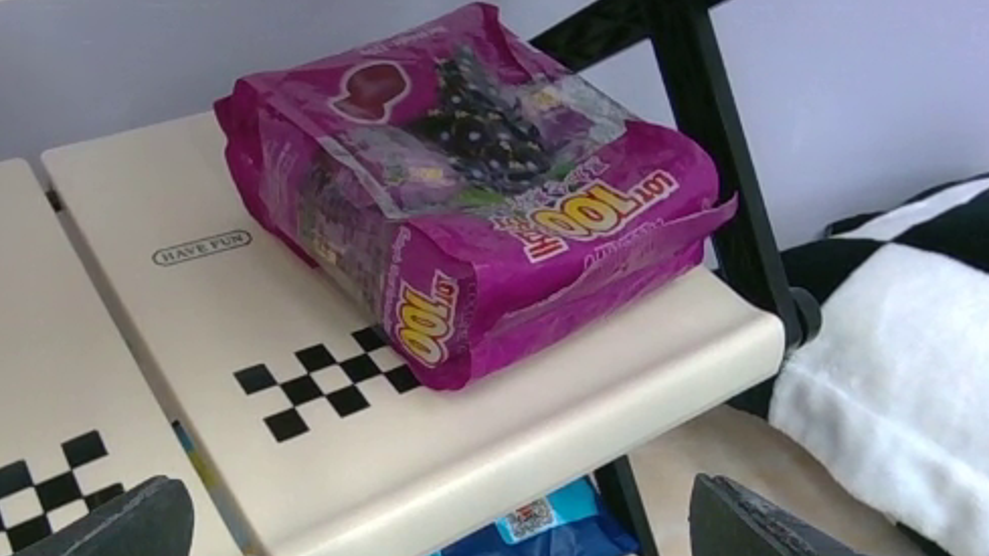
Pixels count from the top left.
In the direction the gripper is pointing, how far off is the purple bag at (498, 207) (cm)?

16.5 centimeters.

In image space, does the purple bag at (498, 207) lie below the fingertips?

No.

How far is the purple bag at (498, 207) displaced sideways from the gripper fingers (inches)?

0.8 inches to the right.

